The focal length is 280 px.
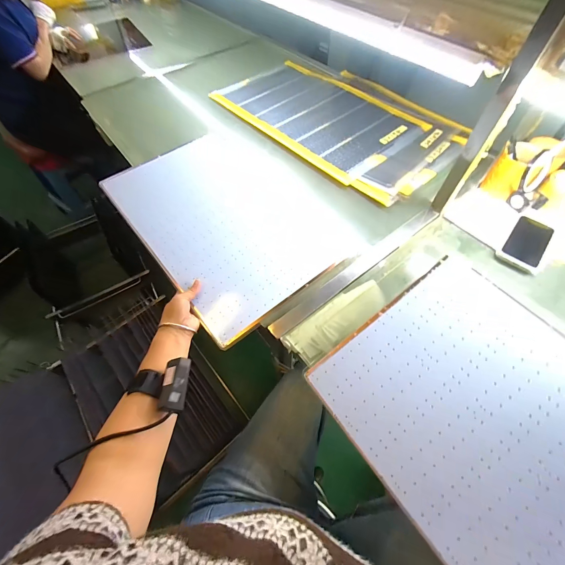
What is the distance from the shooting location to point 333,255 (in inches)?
23.83

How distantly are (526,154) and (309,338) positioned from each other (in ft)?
2.062

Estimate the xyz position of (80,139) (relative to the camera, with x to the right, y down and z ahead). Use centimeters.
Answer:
(-101.2, -71.9, 140.3)

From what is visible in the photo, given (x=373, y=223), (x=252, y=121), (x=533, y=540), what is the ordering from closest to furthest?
(x=533, y=540) → (x=373, y=223) → (x=252, y=121)

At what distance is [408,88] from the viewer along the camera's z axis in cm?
143.6

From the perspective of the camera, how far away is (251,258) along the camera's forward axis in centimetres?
59.5

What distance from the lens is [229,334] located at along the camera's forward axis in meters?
0.500

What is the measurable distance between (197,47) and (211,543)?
2244 mm

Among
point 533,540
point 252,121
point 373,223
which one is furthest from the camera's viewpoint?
point 252,121

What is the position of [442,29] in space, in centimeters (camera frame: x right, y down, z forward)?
(26.5, -42.0, 47.3)

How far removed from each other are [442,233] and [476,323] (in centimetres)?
25.5

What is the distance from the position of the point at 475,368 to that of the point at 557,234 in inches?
16.82

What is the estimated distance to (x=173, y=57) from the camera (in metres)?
1.673

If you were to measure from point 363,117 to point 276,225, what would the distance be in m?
0.493

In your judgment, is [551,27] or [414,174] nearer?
[551,27]

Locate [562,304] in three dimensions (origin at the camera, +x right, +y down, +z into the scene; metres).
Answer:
(0.541, 0.042, 0.559)

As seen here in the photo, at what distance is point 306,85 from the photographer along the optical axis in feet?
3.143

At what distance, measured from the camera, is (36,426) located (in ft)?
2.852

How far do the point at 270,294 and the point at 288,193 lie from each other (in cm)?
29.7

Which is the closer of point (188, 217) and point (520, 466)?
point (520, 466)

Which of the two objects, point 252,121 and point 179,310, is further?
point 252,121

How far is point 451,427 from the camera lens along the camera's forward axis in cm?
41.7

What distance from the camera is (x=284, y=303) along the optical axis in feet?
1.785
